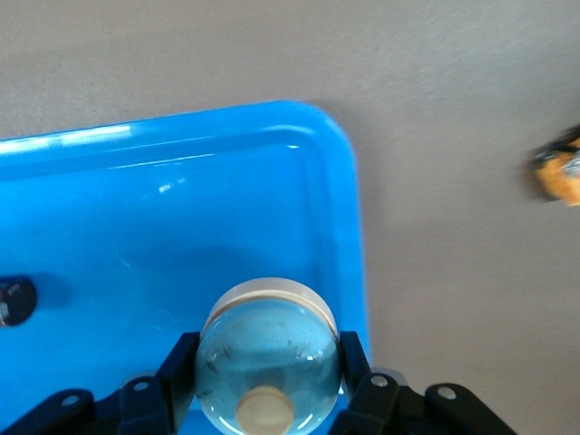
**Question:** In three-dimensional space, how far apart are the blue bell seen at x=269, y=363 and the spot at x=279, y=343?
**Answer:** 8 mm

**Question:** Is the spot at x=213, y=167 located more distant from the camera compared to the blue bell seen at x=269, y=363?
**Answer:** Yes

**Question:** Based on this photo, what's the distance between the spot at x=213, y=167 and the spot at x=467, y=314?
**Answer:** 196 mm

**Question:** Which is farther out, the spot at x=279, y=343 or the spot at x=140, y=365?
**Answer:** The spot at x=140, y=365

